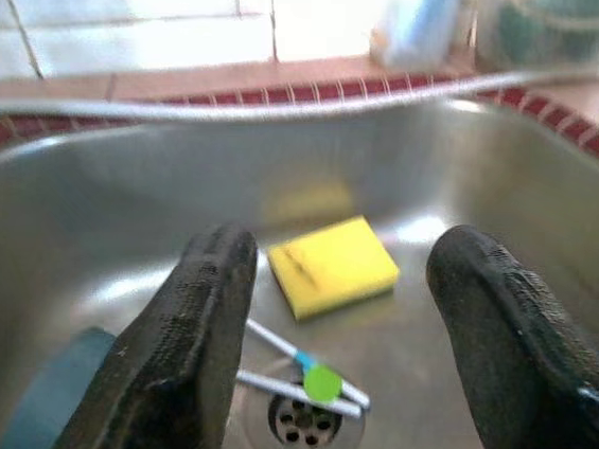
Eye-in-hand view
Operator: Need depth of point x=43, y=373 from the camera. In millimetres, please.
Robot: 234 millimetres
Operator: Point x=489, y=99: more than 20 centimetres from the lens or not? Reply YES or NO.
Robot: YES
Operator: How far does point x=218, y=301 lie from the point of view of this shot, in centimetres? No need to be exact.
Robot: 7 centimetres
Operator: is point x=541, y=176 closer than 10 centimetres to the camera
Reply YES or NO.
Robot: NO
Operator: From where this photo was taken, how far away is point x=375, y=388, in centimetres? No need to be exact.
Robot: 31 centimetres
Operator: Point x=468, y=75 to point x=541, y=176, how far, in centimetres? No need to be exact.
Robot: 10 centimetres
